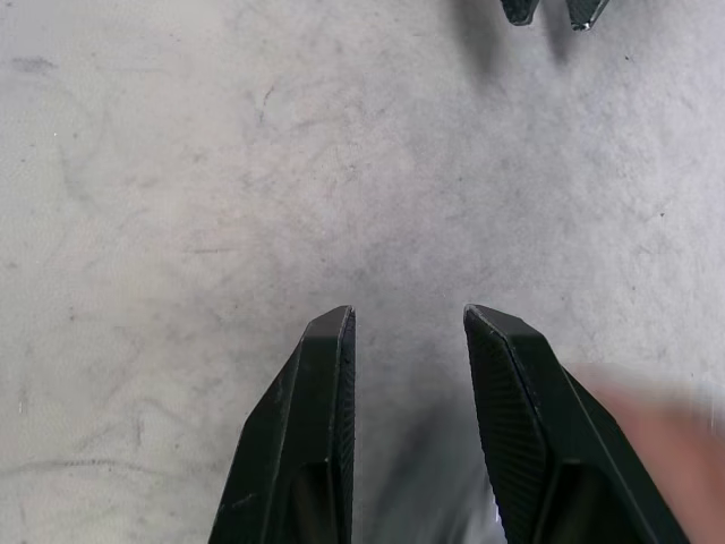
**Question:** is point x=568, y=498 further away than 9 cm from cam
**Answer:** no

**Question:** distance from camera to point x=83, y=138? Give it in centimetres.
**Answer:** around 9.6 cm

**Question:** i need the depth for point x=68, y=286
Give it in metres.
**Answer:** around 0.091 m

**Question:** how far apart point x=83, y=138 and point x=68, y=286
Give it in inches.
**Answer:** around 1.3 in

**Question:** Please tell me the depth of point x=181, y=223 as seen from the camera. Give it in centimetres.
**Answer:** around 10.2 cm

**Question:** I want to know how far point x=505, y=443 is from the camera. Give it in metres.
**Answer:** around 0.072 m

